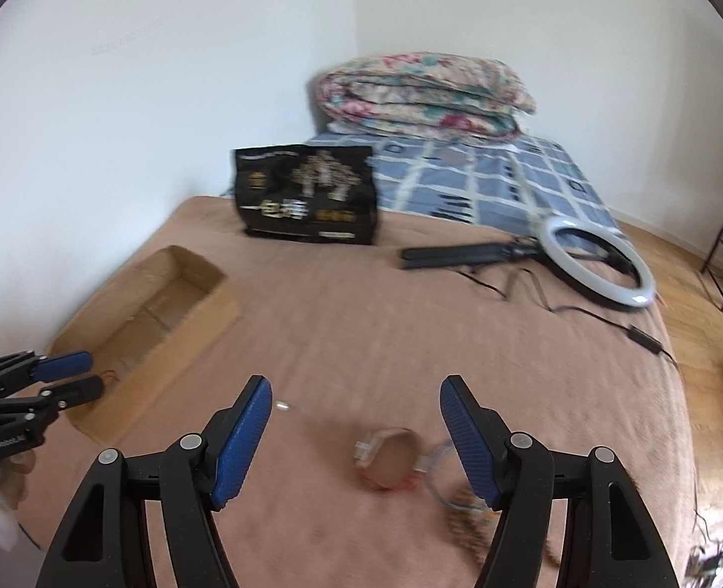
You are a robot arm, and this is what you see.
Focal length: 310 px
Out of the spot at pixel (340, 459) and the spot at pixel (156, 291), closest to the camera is the spot at pixel (340, 459).
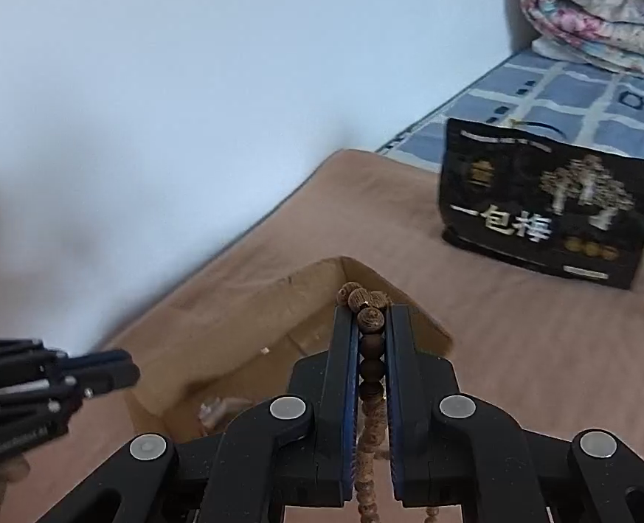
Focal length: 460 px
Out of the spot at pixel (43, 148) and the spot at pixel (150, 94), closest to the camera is the spot at pixel (43, 148).
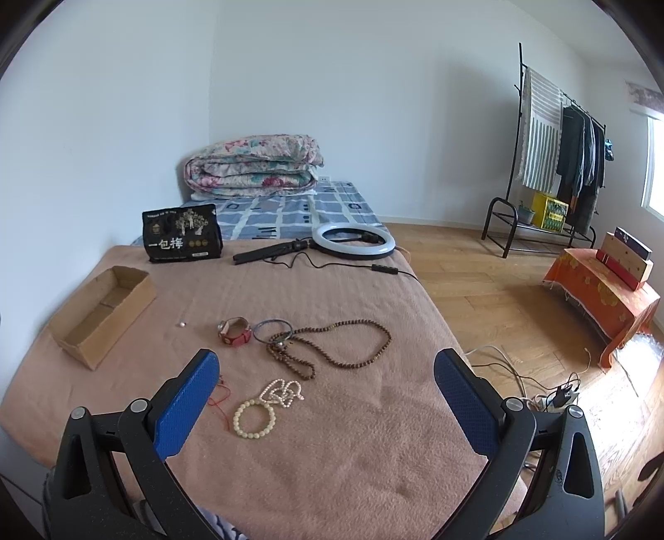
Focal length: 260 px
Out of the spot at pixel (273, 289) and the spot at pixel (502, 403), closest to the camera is the spot at pixel (502, 403).
